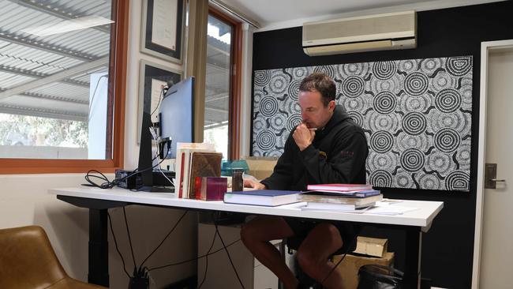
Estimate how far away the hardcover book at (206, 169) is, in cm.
161.0
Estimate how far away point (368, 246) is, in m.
3.230
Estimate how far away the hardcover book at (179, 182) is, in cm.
157.7
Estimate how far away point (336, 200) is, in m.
1.285
